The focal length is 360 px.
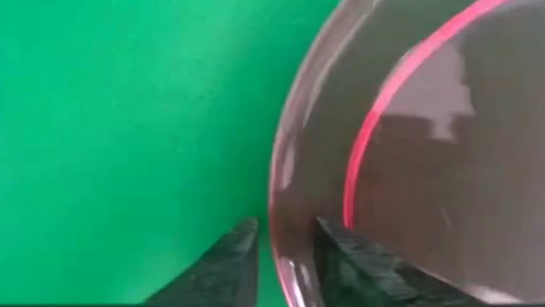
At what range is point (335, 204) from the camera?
0.10 meters

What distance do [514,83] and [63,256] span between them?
0.436 ft

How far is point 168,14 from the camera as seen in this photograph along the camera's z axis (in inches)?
3.66

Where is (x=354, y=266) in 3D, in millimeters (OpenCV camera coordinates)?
(16, 23, 71)

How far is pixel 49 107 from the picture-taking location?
0.09 meters

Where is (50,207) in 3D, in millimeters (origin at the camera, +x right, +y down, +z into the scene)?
(-63, 15, 97)

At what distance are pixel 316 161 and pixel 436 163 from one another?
0.106 feet

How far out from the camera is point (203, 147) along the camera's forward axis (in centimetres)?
9.8

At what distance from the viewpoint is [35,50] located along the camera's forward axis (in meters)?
0.09

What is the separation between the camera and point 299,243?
0.326ft

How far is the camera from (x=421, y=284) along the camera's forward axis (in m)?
0.06

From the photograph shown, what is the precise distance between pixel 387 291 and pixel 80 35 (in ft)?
0.31

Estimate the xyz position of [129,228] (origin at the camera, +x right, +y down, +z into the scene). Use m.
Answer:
(-0.041, 0.022, 0.099)

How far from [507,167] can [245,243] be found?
74 millimetres

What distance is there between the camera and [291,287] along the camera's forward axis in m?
0.10

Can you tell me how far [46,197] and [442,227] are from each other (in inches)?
4.39

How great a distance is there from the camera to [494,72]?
0.312 feet
